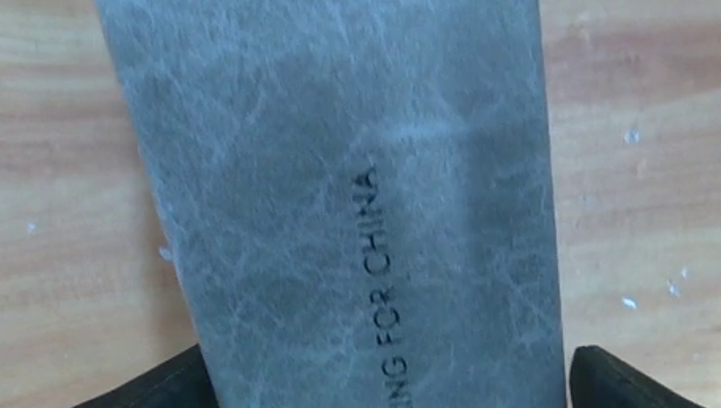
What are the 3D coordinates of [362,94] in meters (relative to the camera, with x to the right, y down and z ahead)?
(0.001, -0.017, 0.108)

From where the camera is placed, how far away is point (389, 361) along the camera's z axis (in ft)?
0.40

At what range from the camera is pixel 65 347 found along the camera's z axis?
15.8 centimetres

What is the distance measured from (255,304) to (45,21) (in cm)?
6.9

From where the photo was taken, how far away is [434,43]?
0.347 ft

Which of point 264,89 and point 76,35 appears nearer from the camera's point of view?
point 264,89

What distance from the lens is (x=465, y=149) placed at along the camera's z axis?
11.1 cm

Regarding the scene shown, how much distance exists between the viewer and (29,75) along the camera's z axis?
140 mm

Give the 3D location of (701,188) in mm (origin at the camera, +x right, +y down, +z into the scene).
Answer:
(77, -3, 150)

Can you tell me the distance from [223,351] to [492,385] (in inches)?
1.95

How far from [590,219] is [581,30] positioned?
0.134 feet

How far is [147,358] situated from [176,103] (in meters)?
0.08

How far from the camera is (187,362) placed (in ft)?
0.42

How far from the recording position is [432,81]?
107 mm

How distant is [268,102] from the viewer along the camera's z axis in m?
0.11

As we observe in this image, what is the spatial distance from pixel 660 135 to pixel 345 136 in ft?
0.25

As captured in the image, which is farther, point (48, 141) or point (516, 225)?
point (48, 141)

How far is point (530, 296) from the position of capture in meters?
0.12

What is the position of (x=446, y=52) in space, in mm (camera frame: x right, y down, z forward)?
(13, -23, 106)

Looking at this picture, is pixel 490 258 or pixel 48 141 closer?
pixel 490 258

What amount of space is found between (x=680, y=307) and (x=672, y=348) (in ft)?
0.04
